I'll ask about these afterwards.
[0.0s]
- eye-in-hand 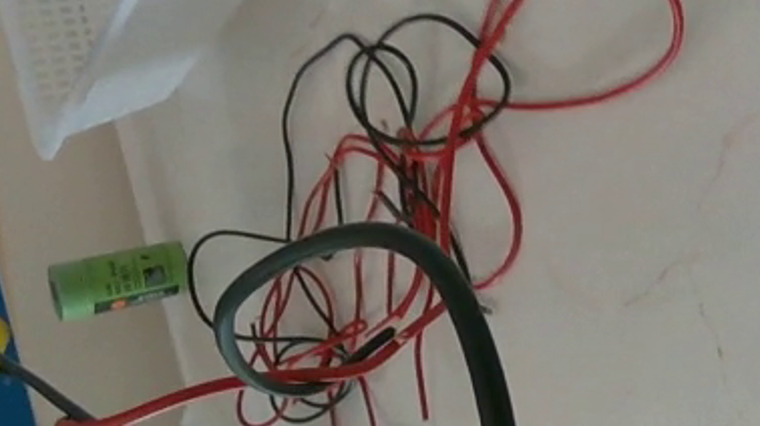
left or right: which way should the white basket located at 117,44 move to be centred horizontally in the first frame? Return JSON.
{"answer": "right"}
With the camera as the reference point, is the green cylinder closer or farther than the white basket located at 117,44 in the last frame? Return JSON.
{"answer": "farther"}
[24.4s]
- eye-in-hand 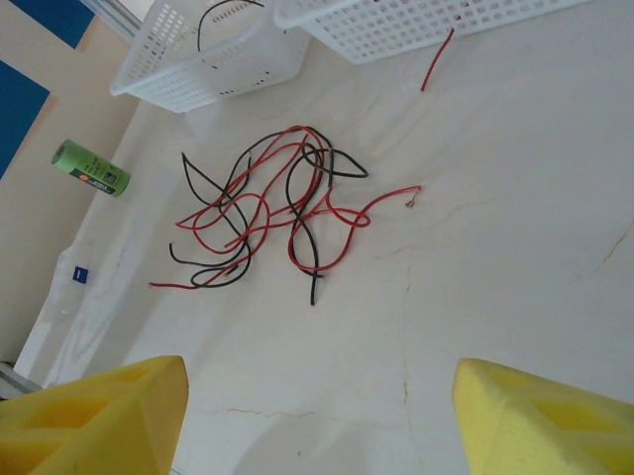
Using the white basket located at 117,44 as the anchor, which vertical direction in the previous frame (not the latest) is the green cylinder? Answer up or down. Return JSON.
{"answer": "down"}
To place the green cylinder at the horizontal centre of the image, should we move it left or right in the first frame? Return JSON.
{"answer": "right"}
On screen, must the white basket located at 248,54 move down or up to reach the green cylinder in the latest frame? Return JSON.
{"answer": "down"}
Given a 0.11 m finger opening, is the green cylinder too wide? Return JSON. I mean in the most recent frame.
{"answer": false}
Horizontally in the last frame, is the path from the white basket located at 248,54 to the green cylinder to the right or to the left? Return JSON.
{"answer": "left"}
